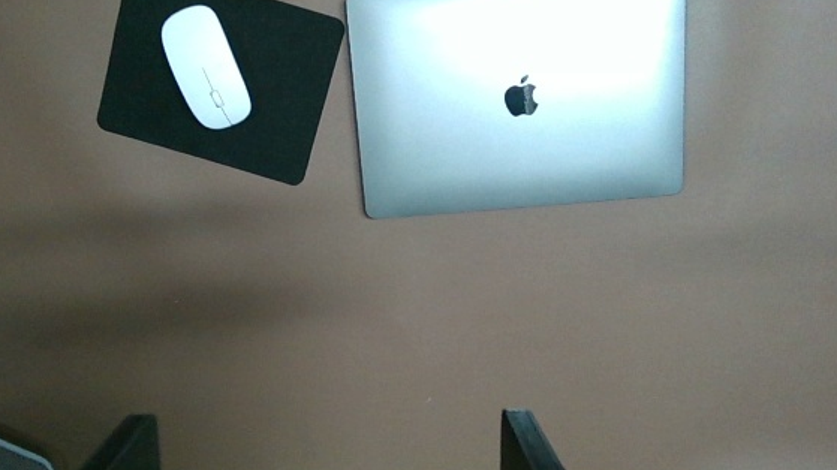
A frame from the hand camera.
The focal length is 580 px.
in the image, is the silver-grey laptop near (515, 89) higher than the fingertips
yes
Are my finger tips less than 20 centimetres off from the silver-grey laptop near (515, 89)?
no
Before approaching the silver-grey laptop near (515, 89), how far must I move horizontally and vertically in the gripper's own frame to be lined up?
right 14.4 centimetres, up 13.7 centimetres
